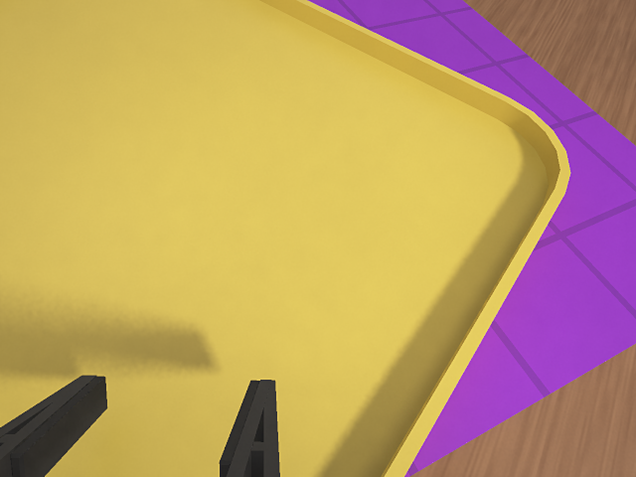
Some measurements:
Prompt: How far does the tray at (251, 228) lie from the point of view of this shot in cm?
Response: 15.9 cm.

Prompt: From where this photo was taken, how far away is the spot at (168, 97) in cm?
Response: Roughly 19.3 cm from the viewpoint.

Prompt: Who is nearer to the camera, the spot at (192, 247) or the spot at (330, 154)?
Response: The spot at (192, 247) is nearer the lens.

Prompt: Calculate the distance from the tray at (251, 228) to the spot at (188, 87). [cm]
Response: ~7.6 cm

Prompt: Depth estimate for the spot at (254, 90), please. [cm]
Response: The depth is 20.0 cm.

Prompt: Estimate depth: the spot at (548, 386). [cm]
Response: That's 14.0 cm.

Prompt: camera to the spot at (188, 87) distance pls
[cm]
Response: Somewhere near 19.7 cm.

